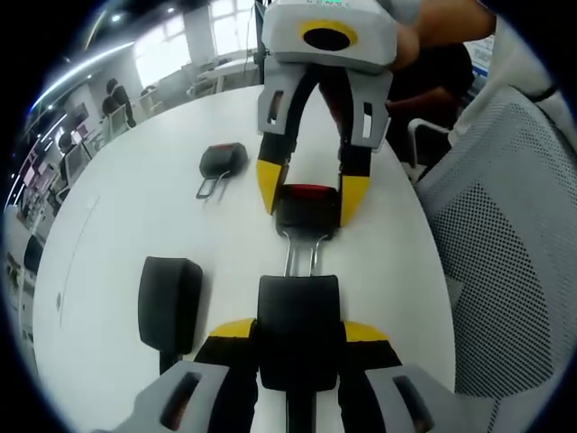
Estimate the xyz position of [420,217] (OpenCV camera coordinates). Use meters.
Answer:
(0.132, -0.012, 0.172)

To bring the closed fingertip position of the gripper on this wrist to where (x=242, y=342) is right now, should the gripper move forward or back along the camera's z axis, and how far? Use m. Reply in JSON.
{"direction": "back", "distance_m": 0.037}

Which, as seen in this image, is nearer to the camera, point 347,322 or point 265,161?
point 347,322

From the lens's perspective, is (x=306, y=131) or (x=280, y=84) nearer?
(x=280, y=84)

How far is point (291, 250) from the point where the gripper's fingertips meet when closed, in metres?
0.06

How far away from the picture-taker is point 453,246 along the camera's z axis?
14.9 cm

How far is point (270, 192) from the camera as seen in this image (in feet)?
0.50

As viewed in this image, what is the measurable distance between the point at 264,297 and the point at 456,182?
0.21 m

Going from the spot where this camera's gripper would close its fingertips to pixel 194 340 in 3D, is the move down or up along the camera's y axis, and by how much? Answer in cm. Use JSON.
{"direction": "down", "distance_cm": 3.0}

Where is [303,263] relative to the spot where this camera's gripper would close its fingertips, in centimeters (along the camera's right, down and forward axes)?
(0.2, -3.1, 3.7)

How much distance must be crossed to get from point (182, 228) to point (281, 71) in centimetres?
17.3

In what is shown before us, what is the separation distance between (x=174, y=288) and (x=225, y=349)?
74 mm

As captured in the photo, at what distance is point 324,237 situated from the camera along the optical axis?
0.16 metres

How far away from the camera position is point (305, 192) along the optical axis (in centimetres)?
15.6

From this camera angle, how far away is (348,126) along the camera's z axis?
0.12m

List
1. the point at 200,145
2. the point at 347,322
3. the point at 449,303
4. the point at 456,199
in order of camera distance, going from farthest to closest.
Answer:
the point at 200,145 → the point at 456,199 → the point at 449,303 → the point at 347,322

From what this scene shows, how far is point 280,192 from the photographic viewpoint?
15.9 centimetres

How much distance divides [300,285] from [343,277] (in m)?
0.05

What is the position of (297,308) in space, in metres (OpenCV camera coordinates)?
(0.001, 0.045, 0.101)

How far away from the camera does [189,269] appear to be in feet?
0.42

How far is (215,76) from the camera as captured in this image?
1.36 metres

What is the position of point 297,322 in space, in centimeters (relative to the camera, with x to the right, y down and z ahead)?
(0.0, 5.1, 9.7)

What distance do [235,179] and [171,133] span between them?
280mm

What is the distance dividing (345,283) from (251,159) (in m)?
0.18

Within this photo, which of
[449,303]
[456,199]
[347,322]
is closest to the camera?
[347,322]

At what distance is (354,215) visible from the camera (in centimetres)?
17.7

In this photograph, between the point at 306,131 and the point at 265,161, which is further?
the point at 306,131
